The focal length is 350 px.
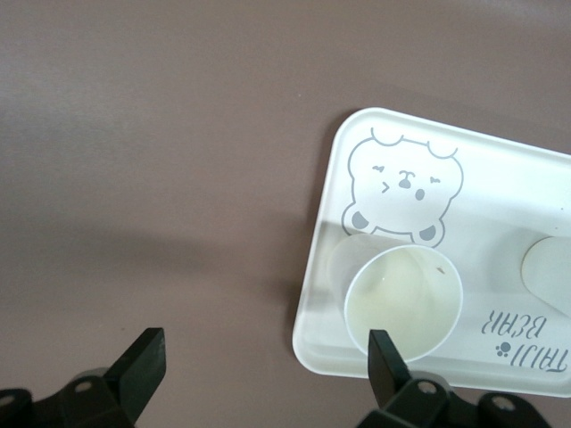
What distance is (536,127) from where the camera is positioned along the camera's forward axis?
0.977ft

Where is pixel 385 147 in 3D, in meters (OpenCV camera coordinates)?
(0.078, -0.056, 0.277)

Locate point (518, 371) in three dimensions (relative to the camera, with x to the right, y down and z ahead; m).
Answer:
(0.224, 0.149, 0.333)

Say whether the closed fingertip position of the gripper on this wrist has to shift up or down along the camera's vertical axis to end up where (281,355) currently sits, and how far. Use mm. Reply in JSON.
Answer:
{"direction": "down", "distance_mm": 55}

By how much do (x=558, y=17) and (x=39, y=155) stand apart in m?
0.420

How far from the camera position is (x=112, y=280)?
26.4 centimetres

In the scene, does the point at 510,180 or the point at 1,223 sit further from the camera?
the point at 510,180

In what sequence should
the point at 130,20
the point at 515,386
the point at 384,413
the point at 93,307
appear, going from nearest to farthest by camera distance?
the point at 384,413 → the point at 130,20 → the point at 93,307 → the point at 515,386

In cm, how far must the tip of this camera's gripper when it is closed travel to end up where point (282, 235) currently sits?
12.5

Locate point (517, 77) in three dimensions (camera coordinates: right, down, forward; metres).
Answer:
(0.193, -0.118, 0.288)

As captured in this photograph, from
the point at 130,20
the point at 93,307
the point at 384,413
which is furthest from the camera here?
the point at 93,307

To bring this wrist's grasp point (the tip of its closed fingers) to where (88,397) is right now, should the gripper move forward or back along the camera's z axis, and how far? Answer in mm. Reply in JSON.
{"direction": "back", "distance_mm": 62}

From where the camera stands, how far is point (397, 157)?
0.280 metres

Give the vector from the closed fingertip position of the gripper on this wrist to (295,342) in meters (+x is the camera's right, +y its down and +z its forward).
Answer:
(0.016, 0.040, 0.118)

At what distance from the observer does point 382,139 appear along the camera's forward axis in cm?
27.6

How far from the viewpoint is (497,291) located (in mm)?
315

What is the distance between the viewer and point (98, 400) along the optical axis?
0.100m

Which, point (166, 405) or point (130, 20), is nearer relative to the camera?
point (130, 20)

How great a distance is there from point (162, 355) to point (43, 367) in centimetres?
18.6

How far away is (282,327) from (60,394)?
0.202 m

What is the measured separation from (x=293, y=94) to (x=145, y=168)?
0.407 feet

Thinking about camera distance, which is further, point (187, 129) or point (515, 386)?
point (515, 386)

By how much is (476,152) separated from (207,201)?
0.227 metres

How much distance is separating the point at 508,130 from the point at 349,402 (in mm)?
277

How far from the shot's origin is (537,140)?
30.0 cm

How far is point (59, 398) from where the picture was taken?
0.338ft

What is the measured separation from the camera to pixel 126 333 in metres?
0.272
